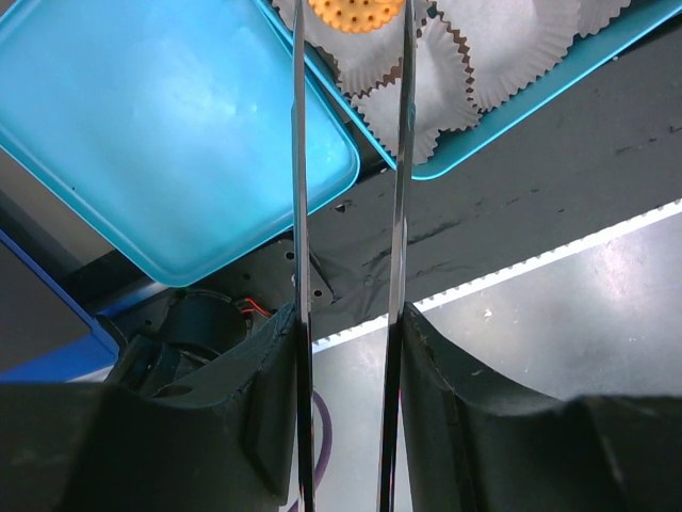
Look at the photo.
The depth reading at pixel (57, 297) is thirty centimetres.
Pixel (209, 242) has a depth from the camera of thirty-one centimetres.
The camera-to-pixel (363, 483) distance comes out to fifty centimetres.
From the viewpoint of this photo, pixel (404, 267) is thirty-one centimetres away.
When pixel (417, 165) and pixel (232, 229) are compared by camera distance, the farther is pixel (232, 229).
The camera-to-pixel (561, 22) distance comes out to twenty-one centimetres.
